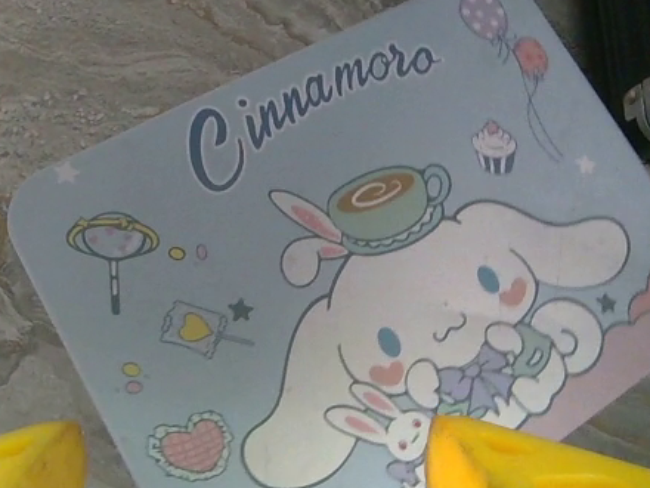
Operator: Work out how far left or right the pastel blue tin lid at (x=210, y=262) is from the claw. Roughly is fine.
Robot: 1 centimeter to the left, more or less.
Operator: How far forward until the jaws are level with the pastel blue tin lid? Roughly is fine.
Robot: 6 centimeters ahead.
